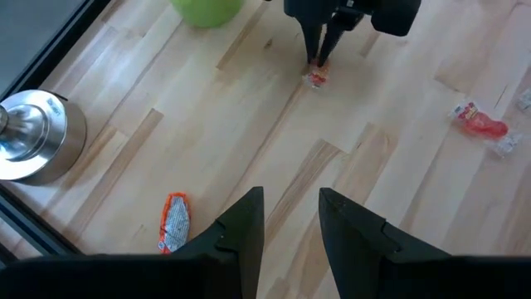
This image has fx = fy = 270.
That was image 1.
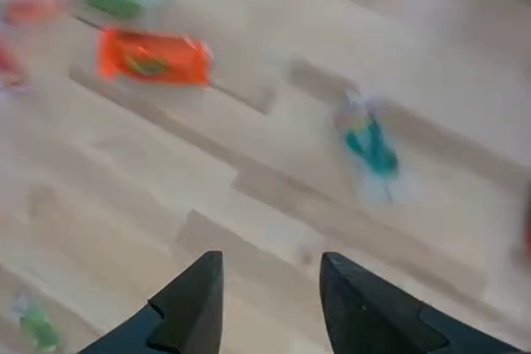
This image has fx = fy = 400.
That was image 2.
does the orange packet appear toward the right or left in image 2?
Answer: left
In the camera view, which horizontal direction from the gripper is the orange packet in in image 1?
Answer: left
